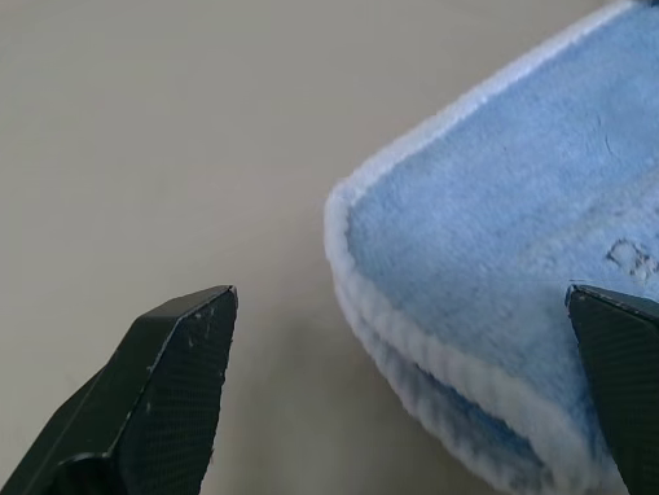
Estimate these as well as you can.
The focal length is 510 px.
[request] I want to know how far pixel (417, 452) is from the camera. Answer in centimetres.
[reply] approximately 10.8 cm
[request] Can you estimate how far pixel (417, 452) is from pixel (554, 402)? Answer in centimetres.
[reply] approximately 3.3 cm
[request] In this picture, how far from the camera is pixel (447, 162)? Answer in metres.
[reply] approximately 0.149 m
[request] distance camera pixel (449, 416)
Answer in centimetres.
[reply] approximately 10.4 cm
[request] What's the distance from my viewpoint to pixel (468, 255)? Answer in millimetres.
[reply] approximately 122 mm
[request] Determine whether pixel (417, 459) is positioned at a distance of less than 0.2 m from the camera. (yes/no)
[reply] yes
